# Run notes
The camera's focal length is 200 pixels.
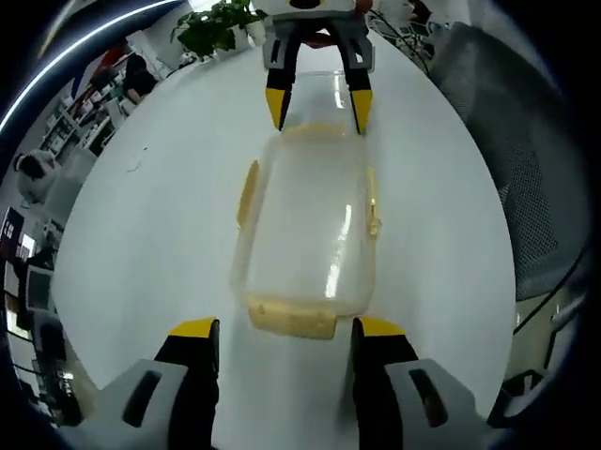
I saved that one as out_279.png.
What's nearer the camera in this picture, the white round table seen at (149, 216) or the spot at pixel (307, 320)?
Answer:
The spot at pixel (307, 320).
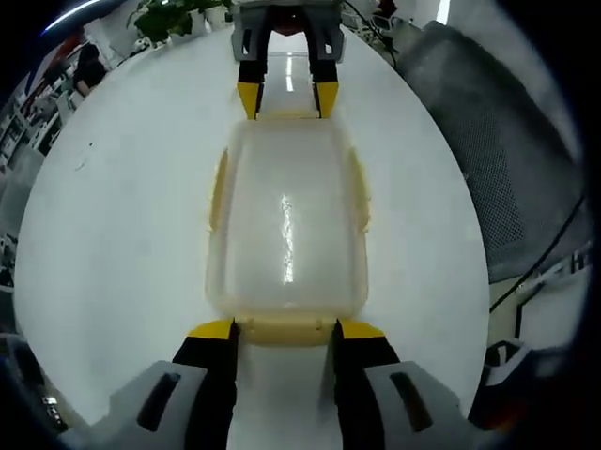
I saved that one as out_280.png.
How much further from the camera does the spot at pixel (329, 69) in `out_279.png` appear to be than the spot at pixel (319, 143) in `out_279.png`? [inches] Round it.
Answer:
3 inches.
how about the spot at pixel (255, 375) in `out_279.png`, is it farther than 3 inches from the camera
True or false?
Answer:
True.
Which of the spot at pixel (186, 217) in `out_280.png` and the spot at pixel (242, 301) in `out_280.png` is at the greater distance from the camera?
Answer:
The spot at pixel (186, 217) in `out_280.png`.
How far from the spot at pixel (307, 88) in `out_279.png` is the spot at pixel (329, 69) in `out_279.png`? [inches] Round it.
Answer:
4 inches.
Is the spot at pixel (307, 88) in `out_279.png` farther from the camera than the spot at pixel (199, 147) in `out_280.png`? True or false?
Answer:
True.
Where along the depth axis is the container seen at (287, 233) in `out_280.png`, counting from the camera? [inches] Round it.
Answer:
5 inches.
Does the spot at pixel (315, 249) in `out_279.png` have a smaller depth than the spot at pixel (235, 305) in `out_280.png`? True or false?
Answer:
False.
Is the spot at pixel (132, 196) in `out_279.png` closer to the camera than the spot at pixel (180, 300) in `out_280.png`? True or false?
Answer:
False.
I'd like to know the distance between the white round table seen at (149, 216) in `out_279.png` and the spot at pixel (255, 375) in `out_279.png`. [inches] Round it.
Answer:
10 inches.
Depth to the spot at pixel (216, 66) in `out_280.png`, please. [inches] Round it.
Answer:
10 inches.
